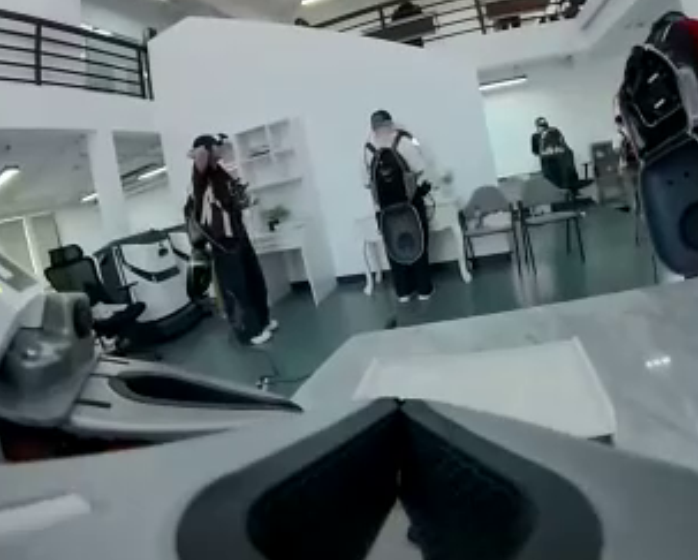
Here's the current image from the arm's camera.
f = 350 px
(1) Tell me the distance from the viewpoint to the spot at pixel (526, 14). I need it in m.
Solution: Approx. 3.72 meters.
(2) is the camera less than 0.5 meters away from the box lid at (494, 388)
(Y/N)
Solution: Y.
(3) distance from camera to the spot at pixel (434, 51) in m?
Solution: Approx. 2.85 meters.
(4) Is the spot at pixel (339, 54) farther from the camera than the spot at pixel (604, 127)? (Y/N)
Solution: N.
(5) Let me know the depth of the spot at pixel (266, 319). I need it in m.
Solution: Approx. 2.82 meters.
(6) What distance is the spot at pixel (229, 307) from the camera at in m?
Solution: Approx. 2.63 meters.
